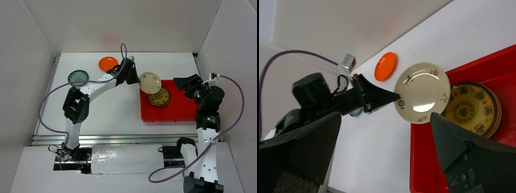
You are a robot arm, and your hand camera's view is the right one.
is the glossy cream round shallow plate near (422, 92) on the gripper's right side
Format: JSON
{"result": true}
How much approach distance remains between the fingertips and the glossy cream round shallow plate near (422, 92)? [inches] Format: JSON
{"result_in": 6.6}
